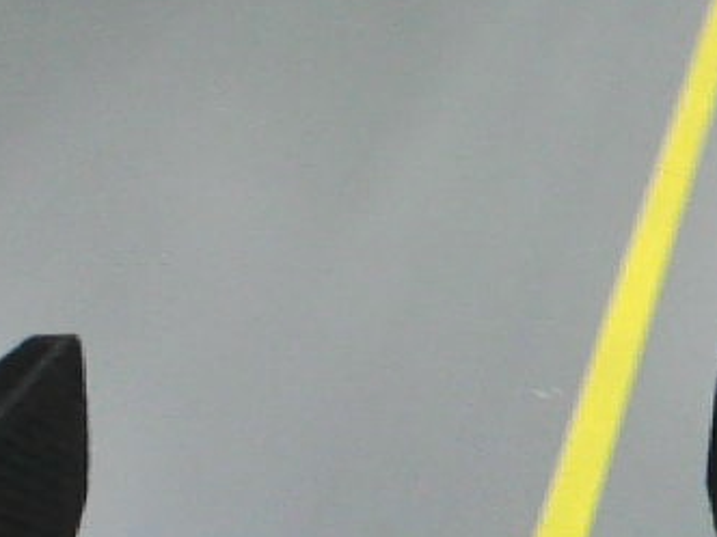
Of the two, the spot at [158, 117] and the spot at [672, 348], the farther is the spot at [158, 117].
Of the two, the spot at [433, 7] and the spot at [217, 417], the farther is the spot at [433, 7].
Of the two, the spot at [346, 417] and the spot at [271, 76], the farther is the spot at [271, 76].
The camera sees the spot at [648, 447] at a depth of 1.3 meters.
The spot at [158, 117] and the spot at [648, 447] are 0.9 meters apart.
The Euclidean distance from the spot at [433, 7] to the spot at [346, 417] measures 0.9 meters.
